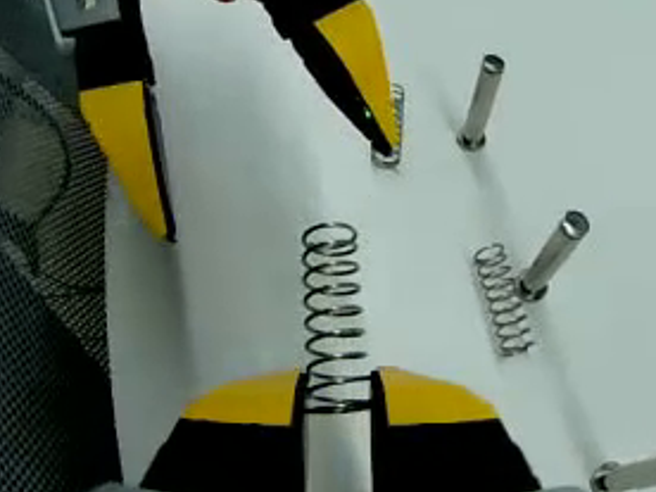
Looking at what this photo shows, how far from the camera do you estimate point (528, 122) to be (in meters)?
0.275

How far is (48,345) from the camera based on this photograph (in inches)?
8.79

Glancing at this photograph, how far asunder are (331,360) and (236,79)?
18.4 cm

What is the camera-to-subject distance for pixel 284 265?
235 millimetres

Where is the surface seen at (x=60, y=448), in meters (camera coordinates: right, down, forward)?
(-0.123, 0.102, 0.199)

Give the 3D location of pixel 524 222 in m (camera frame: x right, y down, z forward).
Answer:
(0.099, -0.009, 0.242)

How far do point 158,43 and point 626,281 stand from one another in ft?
1.083

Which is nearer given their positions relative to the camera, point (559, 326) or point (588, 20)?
point (559, 326)

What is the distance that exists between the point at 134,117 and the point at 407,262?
0.472 ft

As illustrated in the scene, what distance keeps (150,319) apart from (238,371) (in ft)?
0.159

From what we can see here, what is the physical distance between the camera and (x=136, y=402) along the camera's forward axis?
0.203 meters

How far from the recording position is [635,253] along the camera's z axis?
23.0 cm

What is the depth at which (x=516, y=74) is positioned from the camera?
295 millimetres

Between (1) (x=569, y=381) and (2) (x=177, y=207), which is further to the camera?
(2) (x=177, y=207)

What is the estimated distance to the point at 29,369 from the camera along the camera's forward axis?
0.204 metres

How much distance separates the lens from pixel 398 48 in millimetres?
308

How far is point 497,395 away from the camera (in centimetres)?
20.2

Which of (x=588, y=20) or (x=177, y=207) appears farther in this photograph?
(x=588, y=20)

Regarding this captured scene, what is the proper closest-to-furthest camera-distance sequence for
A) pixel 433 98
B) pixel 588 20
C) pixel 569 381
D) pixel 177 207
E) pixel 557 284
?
pixel 569 381 < pixel 557 284 < pixel 177 207 < pixel 433 98 < pixel 588 20

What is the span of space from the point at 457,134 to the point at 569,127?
0.073 metres

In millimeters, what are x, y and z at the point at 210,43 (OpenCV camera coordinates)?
(-82, -135, 316)

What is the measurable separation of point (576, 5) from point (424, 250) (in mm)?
265

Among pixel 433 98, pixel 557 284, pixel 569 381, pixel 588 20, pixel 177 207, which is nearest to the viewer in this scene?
pixel 569 381
